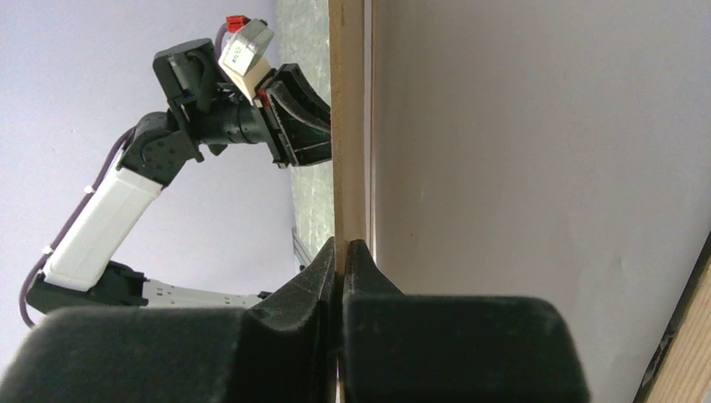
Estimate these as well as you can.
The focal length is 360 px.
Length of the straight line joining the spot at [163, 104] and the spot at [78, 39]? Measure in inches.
6.7 in
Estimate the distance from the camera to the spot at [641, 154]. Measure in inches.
6.5 in
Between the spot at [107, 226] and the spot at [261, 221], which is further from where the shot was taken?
the spot at [261, 221]
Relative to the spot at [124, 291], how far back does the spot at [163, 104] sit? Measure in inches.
9.3 in
